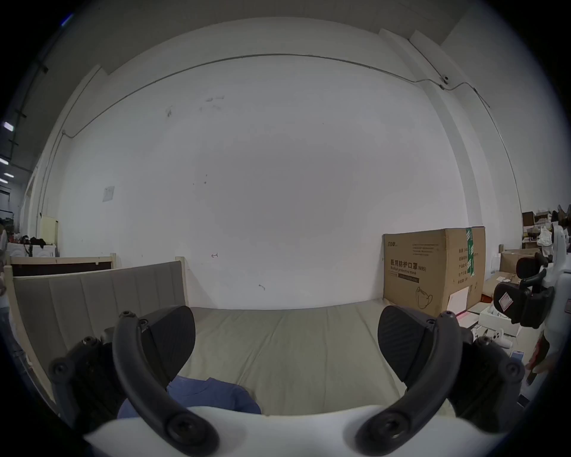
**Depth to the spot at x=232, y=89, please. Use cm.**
125.6 cm

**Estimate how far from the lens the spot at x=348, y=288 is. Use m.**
1.136 m

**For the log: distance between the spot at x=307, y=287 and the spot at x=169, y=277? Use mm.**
926 mm

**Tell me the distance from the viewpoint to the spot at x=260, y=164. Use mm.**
1190 mm

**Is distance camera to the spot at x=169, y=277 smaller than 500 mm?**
no

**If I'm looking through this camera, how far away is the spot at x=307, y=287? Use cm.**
112.7 cm

